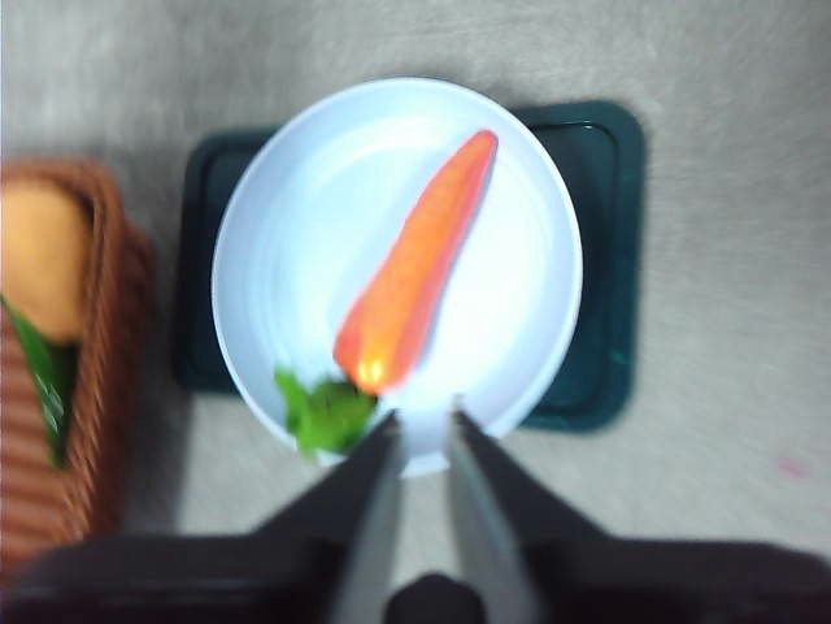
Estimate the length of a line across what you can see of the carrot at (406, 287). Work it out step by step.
Physical size: about 13.6 cm
Endpoints: (357, 387), (485, 130)
Size in the image = sqrt((485 - 357)^2 + (387 - 130)^2) = 287 px
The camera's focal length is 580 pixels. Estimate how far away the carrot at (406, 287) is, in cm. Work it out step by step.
Distance from the camera = focal length * physical size / size in the image = 580 * 13.6 / 287 = 27.5 cm
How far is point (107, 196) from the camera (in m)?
0.311
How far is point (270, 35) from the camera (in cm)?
35.8
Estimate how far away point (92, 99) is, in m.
0.405
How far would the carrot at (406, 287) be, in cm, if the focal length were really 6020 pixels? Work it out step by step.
Distance from the camera = focal length * physical size / size in the image = 6020 * 13.6 / 287 = 285.3 cm
